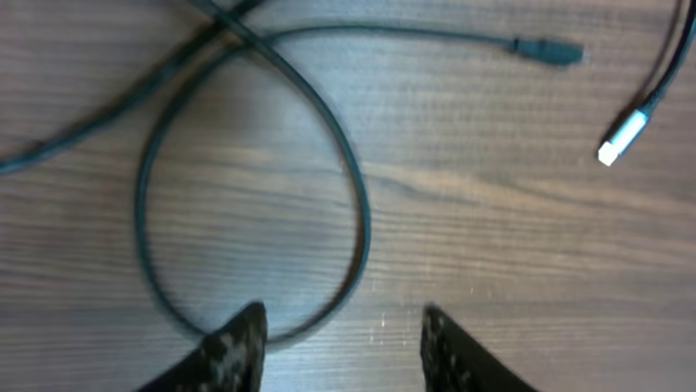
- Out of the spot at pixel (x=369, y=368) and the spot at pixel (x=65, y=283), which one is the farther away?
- The spot at pixel (x=369, y=368) is deeper.
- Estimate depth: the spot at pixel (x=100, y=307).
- Around 5.9 inches.
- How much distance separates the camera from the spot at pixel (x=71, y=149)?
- I'd estimate 5.2 inches.
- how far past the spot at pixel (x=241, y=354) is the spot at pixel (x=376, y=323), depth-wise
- Around 4.5 inches, I think.
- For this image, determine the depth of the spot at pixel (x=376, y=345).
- Approximately 7.6 inches.
